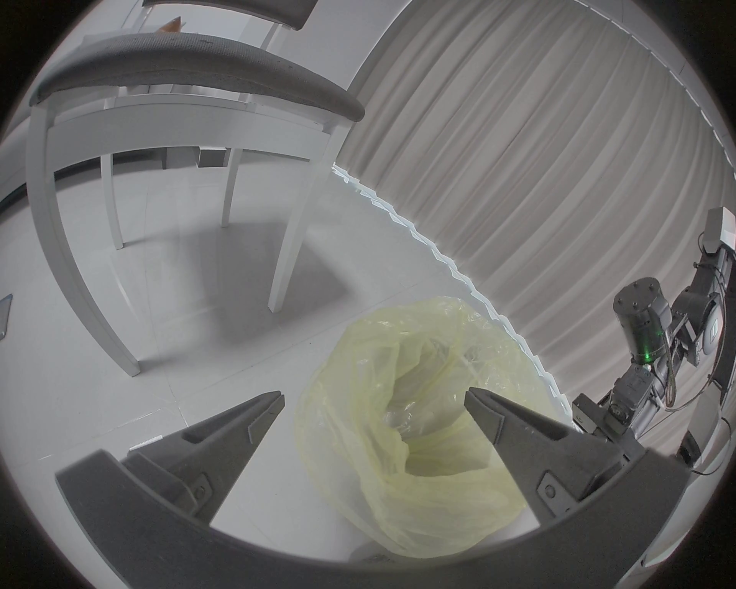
1. Need to know the nearer one: pixel (349,214) or pixel (332,186).
Pixel (349,214)
2. distance camera pixel (354,152)
Use cm. Round it.
Approximately 153 centimetres
3. How far does pixel (495,274) lie from the point of view of this shot (cm)? Round it.
Approximately 116 centimetres
4. How far from pixel (354,152) is pixel (450,127) (cm)? Round it.
Approximately 85 centimetres
